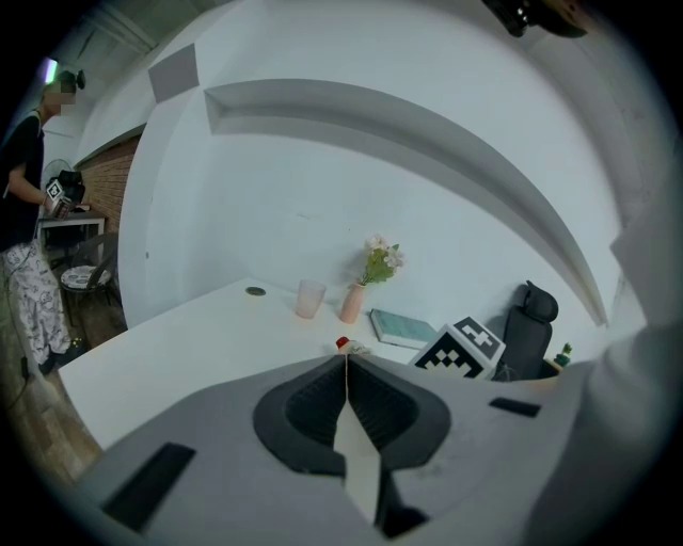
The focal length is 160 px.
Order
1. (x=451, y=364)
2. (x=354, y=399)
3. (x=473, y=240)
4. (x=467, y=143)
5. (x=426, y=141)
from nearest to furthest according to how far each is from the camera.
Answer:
(x=354, y=399)
(x=451, y=364)
(x=467, y=143)
(x=426, y=141)
(x=473, y=240)

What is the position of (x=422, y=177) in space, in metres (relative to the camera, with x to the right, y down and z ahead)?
(0.297, -0.355, 0.510)

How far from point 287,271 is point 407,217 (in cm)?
48.5

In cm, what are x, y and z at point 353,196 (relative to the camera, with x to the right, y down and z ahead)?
(4.1, -26.9, 53.5)

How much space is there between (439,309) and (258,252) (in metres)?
0.762

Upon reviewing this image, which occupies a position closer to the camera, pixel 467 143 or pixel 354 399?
pixel 354 399

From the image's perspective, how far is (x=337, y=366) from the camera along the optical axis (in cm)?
9.0

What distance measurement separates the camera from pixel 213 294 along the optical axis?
381 mm

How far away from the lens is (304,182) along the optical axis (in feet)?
1.741

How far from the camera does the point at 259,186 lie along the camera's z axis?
1.759 feet

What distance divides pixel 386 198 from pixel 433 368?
54.0cm

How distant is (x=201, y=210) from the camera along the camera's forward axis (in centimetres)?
55.7

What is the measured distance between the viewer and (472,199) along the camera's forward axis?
0.513 meters

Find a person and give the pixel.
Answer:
(27, 204)

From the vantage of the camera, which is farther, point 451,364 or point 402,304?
point 402,304

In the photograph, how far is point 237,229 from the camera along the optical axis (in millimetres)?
568

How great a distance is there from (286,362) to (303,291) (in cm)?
19.5

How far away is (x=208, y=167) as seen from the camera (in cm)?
52.2
